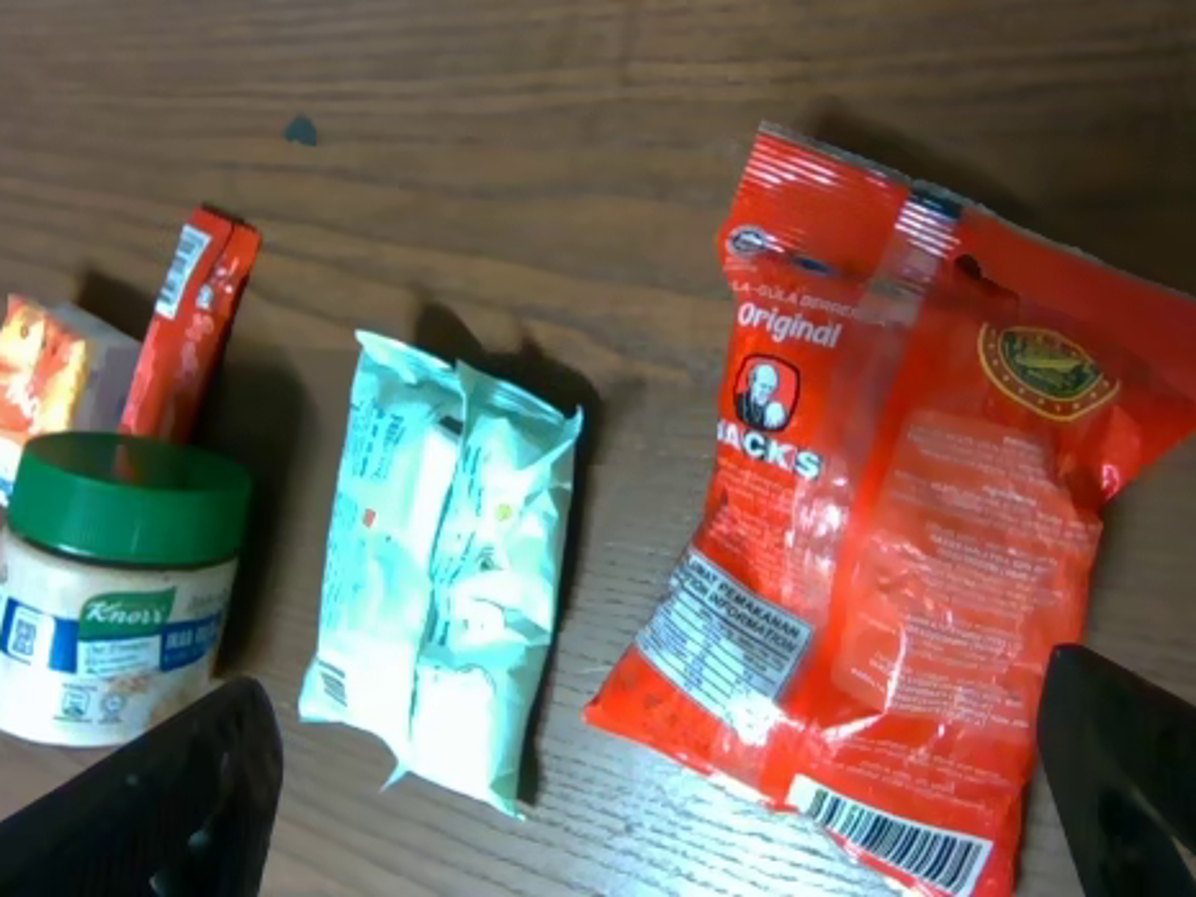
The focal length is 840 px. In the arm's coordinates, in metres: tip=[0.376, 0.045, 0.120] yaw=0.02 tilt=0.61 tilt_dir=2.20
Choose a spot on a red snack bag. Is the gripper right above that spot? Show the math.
Red snack bag: at (929, 538)
Going straight down, the gripper lands at: (801, 615)
Offset right in the image: about 0.027 m
Offset up in the image: about 0.018 m
Image right, in the arm's axes = (cos(yaw), sin(yaw)) = (cos(0.02), sin(0.02)) = (1.000, 0.020)
Image up, in the arm's axes = (-sin(yaw), cos(yaw)) = (-0.020, 1.000)
Move = offset right * image right + offset up * image up = 0.027 * (1.000, 0.020) + 0.018 * (-0.020, 1.000) = (0.027, 0.019) m
New position = tip + move = (0.376, 0.045) + (0.027, 0.019) = (0.403, 0.064) m
Distance to move = sqrt(0.027^2 + 0.019^2) = 0.033 m
Lined up (within 0.02 m)? 0.033 >= 0.02, so no
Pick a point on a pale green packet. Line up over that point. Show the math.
Pale green packet: at (453, 577)
Going straight down, the gripper lands at: (801, 615)
Offset right in the image: about -0.100 m
Offset up in the image: about 0.002 m
Image right, in the arm's axes = (cos(yaw), sin(yaw)) = (cos(0.02), sin(0.02)) = (1.000, 0.020)
Image up, in the arm's axes = (-sin(yaw), cos(yaw)) = (-0.020, 1.000)
Move = offset right * image right + offset up * image up = -0.100 * (1.000, 0.020) + 0.002 * (-0.020, 1.000) = (-0.100, 0.000) m
New position = tip + move = (0.376, 0.045) + (-0.100, 0.000) = (0.276, 0.045) m
Distance to move = sqrt((-0.100)^2 + 0.000^2) = 0.100 m
Lined up to begin with (within 0.02 m)? 0.100 >= 0.02, so no
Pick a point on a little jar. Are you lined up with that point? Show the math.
Little jar: at (106, 602)
Going straight down, the gripper lands at: (801, 615)
Offset right in the image: about -0.198 m
Offset up in the image: about -0.007 m
Image right, in the arm's axes = (cos(yaw), sin(yaw)) = (cos(0.02), sin(0.02)) = (1.000, 0.020)
Image up, in the arm's axes = (-sin(yaw), cos(yaw)) = (-0.020, 1.000)
Move = offset right * image right + offset up * image up = -0.198 * (1.000, 0.020) + (-0.007) * (-0.020, 1.000) = (-0.198, -0.011) m
New position = tip + move = (0.376, 0.045) + (-0.198, -0.011) = (0.178, 0.034) m
Distance to move = sqrt((-0.198)^2 + (-0.011)^2) = 0.198 m
Lined up (within 0.02 m)? 0.198 >= 0.02, so no
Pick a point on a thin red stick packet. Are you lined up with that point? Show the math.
Thin red stick packet: at (196, 307)
Going straight down, the gripper lands at: (801, 615)
Offset right in the image: about -0.218 m
Offset up in the image: about 0.090 m
Image right, in the arm's axes = (cos(yaw), sin(yaw)) = (cos(0.02), sin(0.02)) = (1.000, 0.020)
Image up, in the arm's axes = (-sin(yaw), cos(yaw)) = (-0.020, 1.000)
Move = offset right * image right + offset up * image up = -0.218 * (1.000, 0.020) + 0.090 * (-0.020, 1.000) = (-0.220, 0.086) m
New position = tip + move = (0.376, 0.045) + (-0.220, 0.086) = (0.156, 0.131) m
Distance to move = sqrt((-0.220)^2 + 0.086^2) = 0.236 m
Lined up (within 0.02 m)? 0.236 >= 0.02, so no
